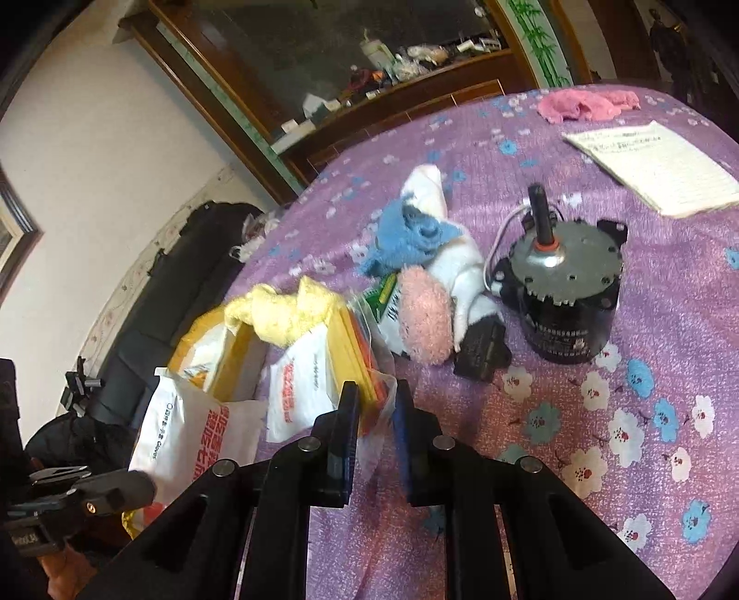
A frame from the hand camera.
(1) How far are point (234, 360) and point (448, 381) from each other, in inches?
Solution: 7.0
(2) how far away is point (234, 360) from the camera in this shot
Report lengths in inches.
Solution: 9.0
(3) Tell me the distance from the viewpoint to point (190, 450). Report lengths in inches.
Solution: 4.4
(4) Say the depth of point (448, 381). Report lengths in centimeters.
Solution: 15.7
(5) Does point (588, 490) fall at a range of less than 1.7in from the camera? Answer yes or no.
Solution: no
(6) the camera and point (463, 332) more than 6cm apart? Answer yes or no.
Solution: yes
